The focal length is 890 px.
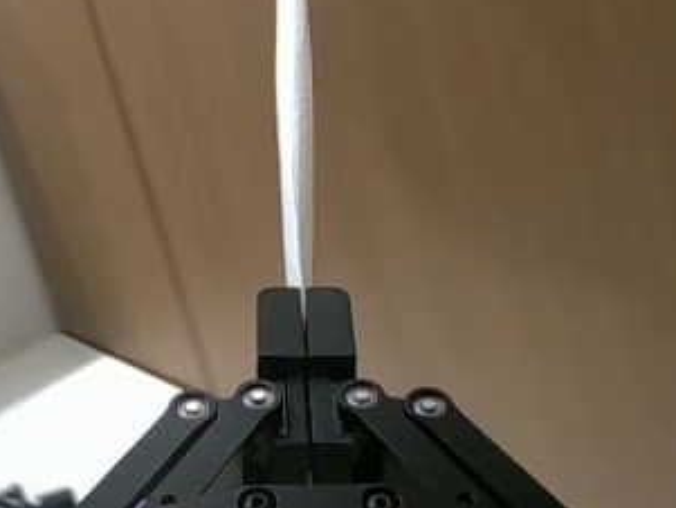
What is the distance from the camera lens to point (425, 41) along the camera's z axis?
409 millimetres

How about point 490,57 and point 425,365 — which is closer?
point 490,57

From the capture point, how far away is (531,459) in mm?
475

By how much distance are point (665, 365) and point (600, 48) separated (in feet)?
0.45

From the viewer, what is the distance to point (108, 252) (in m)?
0.82

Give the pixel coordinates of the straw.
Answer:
(297, 52)

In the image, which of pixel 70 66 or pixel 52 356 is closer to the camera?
pixel 70 66

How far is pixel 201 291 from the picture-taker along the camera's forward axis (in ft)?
2.29

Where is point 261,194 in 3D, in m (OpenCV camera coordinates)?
(-0.050, -0.039, 0.573)

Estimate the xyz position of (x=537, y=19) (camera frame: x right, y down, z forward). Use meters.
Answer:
(0.080, -0.095, 0.359)

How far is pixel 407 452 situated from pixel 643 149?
0.784ft

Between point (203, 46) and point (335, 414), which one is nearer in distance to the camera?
point (335, 414)

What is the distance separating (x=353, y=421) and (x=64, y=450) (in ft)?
2.25

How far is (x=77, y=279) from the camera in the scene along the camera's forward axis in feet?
3.00

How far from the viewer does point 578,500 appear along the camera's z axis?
1.512 feet

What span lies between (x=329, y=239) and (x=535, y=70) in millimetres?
197

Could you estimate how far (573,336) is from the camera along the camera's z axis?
41.7 centimetres

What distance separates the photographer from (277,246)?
1.918 ft
